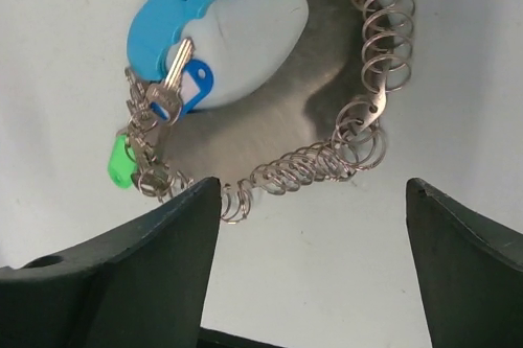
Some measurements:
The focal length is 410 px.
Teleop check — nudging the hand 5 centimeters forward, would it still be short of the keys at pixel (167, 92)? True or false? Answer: true
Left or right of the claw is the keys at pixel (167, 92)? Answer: Going by the photo, left.
